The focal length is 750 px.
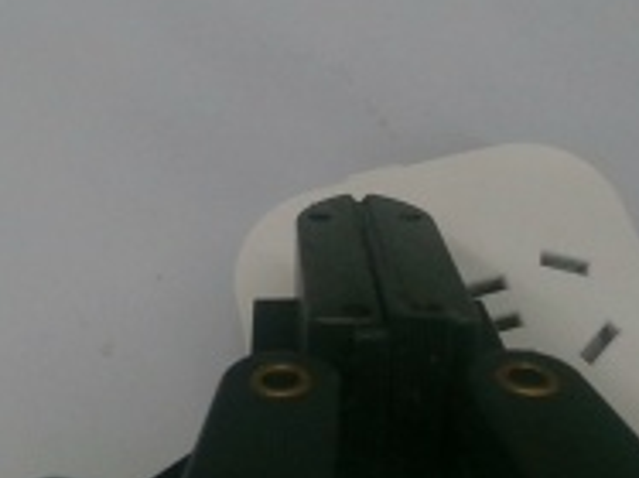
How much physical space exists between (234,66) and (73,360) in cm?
7.7

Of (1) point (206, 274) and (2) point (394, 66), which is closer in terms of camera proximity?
(1) point (206, 274)

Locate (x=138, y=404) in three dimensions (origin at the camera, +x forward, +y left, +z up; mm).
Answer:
(143, 35, -32)

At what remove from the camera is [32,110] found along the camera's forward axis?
0.169 m

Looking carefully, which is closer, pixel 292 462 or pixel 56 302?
pixel 292 462

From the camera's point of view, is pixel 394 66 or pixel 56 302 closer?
pixel 56 302

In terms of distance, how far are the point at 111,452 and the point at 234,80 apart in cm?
8.7

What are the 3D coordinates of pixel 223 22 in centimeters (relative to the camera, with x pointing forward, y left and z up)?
(18.0, 2.4, 5.4)

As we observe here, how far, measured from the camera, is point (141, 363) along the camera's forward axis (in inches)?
5.74

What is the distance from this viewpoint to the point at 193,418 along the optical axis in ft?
0.465

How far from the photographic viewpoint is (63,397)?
143mm

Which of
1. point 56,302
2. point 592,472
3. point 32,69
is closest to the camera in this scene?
point 592,472

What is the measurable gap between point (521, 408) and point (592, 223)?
6.8cm

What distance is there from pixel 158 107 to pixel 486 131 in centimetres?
7.5

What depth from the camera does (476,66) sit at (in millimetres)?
176

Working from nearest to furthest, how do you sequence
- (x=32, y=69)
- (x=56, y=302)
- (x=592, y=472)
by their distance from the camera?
(x=592, y=472) < (x=56, y=302) < (x=32, y=69)

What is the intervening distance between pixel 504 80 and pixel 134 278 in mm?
96

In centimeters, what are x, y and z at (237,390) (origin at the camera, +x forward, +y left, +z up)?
(6.7, 0.7, -1.4)

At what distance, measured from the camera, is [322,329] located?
7.2 cm

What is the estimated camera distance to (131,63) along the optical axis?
0.175m

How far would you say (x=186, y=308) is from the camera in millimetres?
151

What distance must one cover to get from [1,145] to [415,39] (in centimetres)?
10.0

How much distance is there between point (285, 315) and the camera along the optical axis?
0.279 feet
